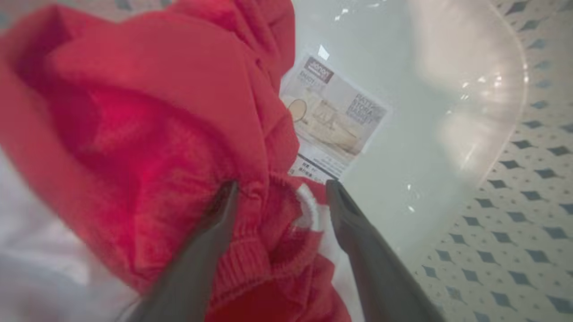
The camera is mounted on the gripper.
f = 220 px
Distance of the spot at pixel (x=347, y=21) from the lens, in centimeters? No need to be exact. Close to 15 centimeters.
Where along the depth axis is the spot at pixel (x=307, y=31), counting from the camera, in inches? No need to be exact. That's 6 inches.
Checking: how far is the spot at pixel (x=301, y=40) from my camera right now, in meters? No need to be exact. The spot at pixel (x=301, y=40) sits about 0.15 meters away.
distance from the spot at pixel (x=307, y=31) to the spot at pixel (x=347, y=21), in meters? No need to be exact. It comes to 0.03 meters.
